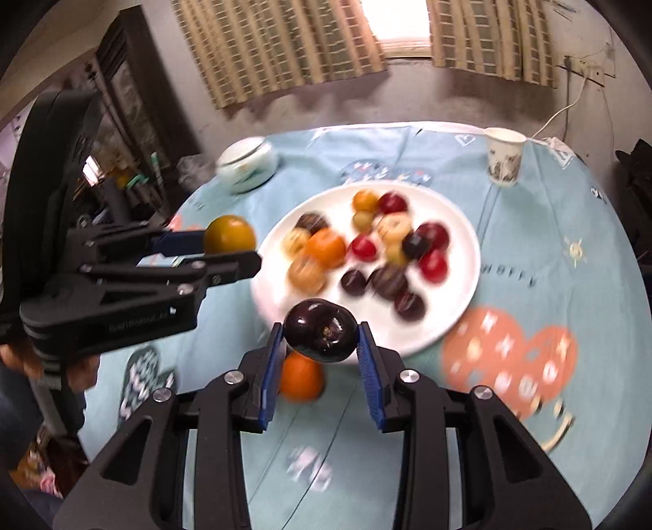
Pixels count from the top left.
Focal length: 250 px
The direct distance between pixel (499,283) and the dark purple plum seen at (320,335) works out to 8.8 inches.
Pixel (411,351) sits 7.1 inches from the camera.
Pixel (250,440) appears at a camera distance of 7.6 inches.
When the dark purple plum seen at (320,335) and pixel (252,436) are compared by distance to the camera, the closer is the dark purple plum seen at (320,335).
